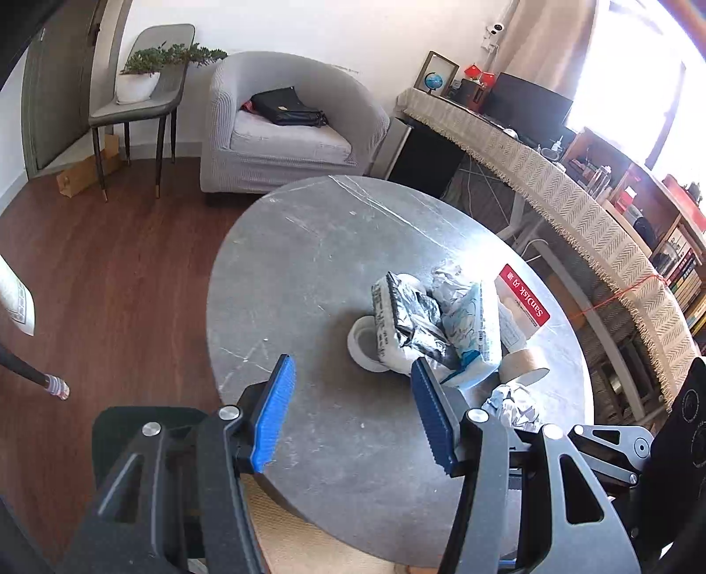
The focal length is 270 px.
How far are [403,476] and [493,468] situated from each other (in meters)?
0.103

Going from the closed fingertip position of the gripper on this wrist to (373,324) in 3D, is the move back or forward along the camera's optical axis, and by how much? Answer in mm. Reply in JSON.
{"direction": "forward", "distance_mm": 59}

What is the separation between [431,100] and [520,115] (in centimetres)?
52.7

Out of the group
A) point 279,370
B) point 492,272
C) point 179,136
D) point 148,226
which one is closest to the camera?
point 279,370

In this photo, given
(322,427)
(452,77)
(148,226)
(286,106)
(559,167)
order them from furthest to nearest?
(452,77)
(286,106)
(148,226)
(559,167)
(322,427)

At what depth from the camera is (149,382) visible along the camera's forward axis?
51.6 centimetres

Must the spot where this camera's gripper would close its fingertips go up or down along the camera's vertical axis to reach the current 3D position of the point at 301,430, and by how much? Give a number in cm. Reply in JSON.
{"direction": "down", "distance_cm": 4.1}

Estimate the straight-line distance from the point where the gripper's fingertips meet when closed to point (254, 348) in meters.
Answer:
0.064

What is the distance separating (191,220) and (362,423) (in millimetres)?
1069

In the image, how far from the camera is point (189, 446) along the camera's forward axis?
6.2 cm

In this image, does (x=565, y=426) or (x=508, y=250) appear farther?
(x=508, y=250)

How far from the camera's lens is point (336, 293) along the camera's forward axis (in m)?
0.210

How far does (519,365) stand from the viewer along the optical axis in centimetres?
18.7

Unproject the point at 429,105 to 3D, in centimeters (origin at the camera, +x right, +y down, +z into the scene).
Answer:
(43.3, -102.9, 119.1)

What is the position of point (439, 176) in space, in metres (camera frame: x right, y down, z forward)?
(0.571, -0.743, 1.558)

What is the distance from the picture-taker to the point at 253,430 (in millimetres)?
69

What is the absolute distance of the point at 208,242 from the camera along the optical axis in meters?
0.882

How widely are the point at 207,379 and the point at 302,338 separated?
56.1 centimetres

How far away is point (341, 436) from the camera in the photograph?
13.9 centimetres

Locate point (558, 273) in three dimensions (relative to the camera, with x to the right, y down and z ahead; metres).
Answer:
(0.904, -0.085, 0.920)

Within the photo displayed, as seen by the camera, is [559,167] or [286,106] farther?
[286,106]

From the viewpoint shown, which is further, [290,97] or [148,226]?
[290,97]

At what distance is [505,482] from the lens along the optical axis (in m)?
0.045

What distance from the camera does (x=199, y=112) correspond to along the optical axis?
1.056 m

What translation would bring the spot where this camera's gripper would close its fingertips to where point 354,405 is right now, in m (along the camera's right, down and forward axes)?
(0.002, 0.033, 0.024)

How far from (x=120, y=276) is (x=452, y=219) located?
95.3cm

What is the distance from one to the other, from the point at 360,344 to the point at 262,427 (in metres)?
0.111
